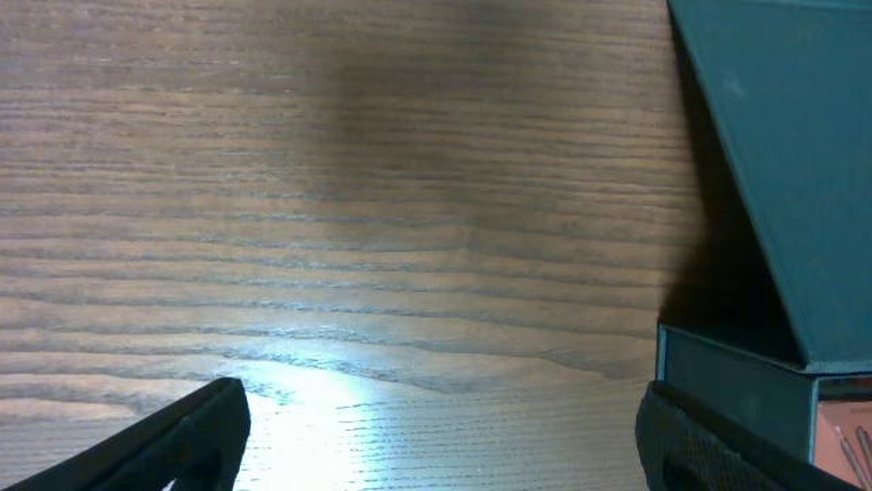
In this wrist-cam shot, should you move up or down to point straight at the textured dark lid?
Up
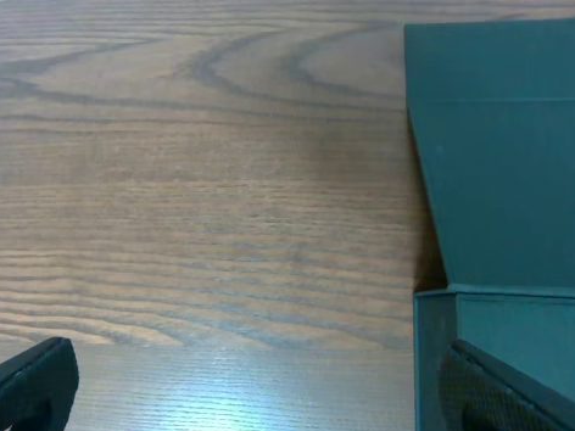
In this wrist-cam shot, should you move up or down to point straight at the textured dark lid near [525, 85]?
Up
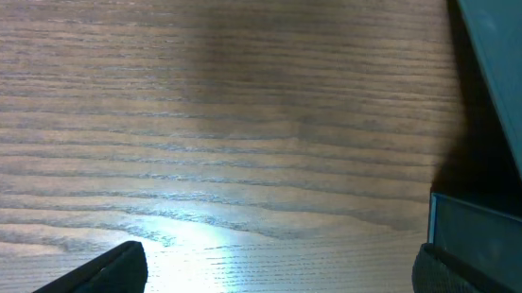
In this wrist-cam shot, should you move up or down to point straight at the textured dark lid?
Up
